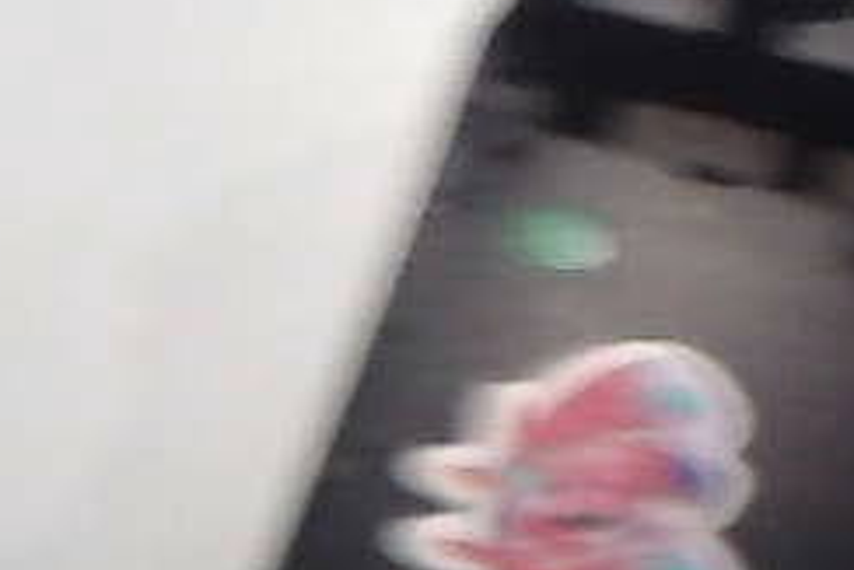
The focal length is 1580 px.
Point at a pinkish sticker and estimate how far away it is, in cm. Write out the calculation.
Position in the image: (593, 484)
Edges: (392, 555), (748, 499)
Apparent size = √((748 - 392)² + (555 - 499)²) = 360 px
Actual size ≈ 3.7 cm
Depth = focal length · actual size / apparent size = 1580 · 3.7 / 360 = 16.2 cm
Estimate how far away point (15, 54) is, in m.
0.23
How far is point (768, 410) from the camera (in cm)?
16.9
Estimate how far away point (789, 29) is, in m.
0.20
